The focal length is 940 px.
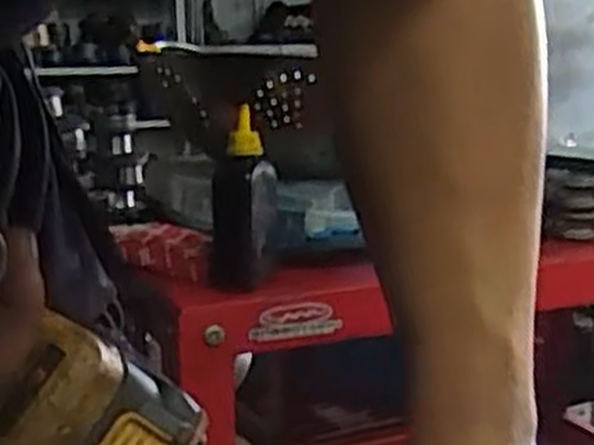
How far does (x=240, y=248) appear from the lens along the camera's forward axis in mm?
694

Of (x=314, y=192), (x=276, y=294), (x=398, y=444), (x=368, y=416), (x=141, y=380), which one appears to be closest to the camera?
(x=141, y=380)

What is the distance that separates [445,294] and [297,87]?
15.27 inches

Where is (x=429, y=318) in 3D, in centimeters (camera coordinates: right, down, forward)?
(5.3, 3.9, 38.1)

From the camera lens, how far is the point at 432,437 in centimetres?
38.2

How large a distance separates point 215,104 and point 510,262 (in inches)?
17.87

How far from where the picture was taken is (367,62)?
37.4 centimetres

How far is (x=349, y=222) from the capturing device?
79.2 cm

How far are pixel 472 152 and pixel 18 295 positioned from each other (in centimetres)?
18.8

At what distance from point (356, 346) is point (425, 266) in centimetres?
90.1

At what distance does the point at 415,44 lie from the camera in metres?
0.364

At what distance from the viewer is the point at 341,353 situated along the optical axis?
4.144 feet

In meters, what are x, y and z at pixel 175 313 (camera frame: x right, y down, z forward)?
(-0.085, 0.064, 0.657)

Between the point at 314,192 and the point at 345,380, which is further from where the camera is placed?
the point at 345,380

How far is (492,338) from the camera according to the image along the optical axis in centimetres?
37.2

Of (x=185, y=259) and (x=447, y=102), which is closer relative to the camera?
(x=447, y=102)

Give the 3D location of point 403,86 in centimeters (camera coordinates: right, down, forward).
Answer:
(4.1, -5.3, 36.9)

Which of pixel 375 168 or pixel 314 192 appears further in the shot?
pixel 314 192

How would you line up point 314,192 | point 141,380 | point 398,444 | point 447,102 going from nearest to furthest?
1. point 447,102
2. point 141,380
3. point 314,192
4. point 398,444

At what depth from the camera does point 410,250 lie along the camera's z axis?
381 millimetres

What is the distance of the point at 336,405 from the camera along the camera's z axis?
1244 millimetres

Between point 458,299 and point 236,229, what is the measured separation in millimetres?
343

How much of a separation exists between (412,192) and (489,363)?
0.074 metres
